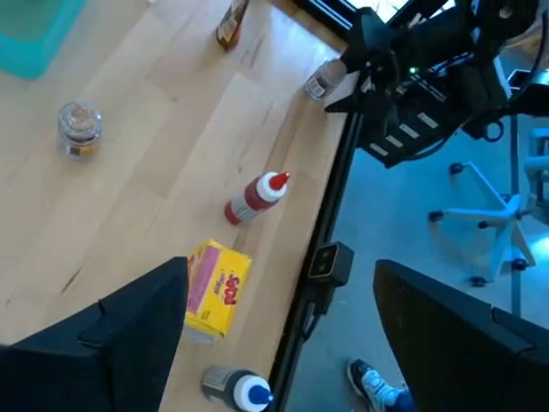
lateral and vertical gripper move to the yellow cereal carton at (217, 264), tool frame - left: 0.033 m, then down: 0.084 m
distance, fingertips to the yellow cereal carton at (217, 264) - 0.185 m
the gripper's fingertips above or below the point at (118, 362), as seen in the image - above
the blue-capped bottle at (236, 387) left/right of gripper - left
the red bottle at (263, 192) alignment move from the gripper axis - right: 0.007 m, then down: 0.056 m
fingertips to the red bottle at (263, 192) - 0.267 m
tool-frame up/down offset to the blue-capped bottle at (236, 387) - down: 0.188 m
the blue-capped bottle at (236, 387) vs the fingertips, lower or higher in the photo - lower
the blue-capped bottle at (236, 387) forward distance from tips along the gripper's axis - 0.141 m
